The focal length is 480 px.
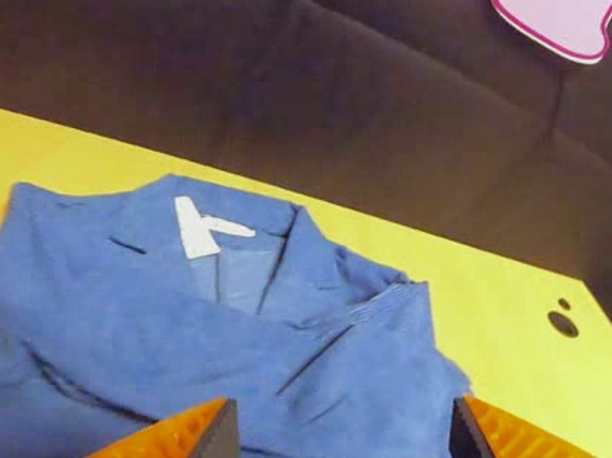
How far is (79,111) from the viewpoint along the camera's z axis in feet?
1.541

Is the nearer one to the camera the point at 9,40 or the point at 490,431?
the point at 490,431

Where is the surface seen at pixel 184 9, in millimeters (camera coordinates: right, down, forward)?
(-118, -236, 388)

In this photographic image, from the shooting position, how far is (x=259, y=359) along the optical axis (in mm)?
325

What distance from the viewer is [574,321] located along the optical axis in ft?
1.815

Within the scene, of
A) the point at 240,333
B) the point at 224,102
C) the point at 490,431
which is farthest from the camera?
the point at 224,102

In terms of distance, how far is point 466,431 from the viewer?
0.113m

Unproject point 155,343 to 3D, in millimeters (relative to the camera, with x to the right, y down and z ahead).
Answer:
(-106, 89, 304)

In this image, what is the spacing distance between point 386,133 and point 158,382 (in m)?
0.366

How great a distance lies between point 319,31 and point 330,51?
2.7cm

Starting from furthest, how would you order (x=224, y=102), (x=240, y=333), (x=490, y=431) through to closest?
(x=224, y=102)
(x=240, y=333)
(x=490, y=431)

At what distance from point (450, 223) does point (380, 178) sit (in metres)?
0.117

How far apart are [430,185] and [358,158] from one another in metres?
0.092

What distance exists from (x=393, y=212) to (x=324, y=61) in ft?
0.746

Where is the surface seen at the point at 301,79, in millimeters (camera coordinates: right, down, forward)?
(-7, -171, 449)

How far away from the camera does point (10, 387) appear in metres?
0.232

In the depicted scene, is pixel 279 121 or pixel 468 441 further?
pixel 279 121

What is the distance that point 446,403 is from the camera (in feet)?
1.127

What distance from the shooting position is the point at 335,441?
0.285 metres

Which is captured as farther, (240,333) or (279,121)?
(279,121)

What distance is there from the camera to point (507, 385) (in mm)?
412

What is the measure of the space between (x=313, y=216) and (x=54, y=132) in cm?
33.3

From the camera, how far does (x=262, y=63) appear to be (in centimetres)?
43.5
